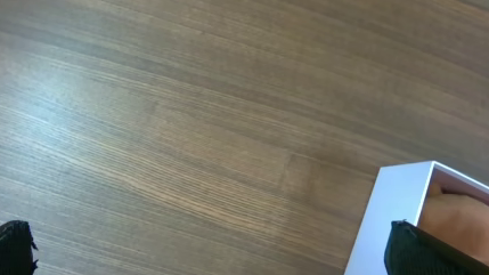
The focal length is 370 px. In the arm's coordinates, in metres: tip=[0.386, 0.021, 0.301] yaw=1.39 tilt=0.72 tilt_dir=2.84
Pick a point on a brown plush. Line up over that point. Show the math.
Brown plush: pixel (457, 219)
Where the gripper would land: (179, 212)
Error right in the image ~ 0.262 m
Error up in the image ~ -0.006 m
Image right, in the arm's axes = (cos(yaw), sin(yaw)) = (cos(1.39), sin(1.39)) = (0.180, 0.984)
Image up, in the arm's axes = (-sin(yaw), cos(yaw)) = (-0.984, 0.180)
Move = error right * image right + error up * image up = 0.262 * (0.180, 0.984) + (-0.006) * (-0.984, 0.180) = (0.053, 0.257) m
Goal = tip + move = (0.386, 0.021) + (0.053, 0.257) = (0.439, 0.278) m
Distance to move = sqrt(0.053**2 + 0.257**2) = 0.262 m
Lined up before moving (within 0.02 m)? 0.262 >= 0.02, so no
